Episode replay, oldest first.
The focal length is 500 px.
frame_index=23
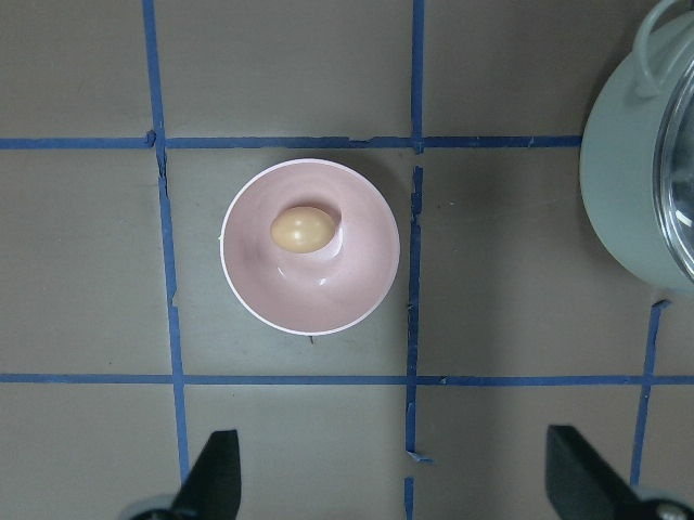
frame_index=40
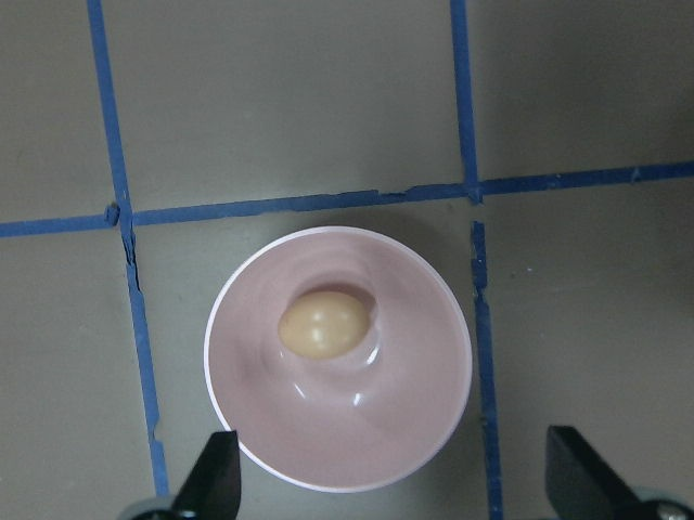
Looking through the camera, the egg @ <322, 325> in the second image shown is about 0.309 meters away.
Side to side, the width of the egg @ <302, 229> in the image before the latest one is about 0.057 meters.
